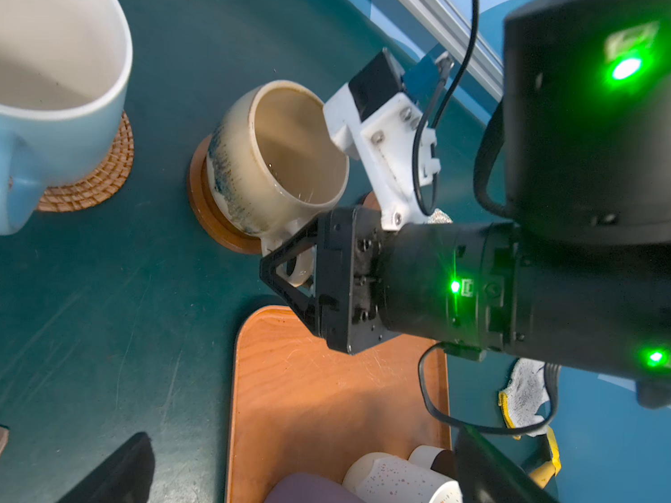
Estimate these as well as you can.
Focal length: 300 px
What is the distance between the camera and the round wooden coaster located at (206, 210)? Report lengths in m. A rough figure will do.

0.25

